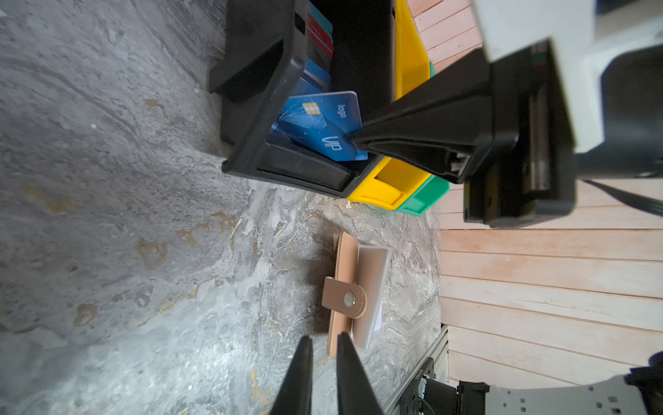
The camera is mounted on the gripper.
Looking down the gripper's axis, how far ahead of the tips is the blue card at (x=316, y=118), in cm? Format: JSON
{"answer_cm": 7.7}
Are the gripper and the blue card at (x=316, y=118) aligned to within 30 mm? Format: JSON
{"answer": false}
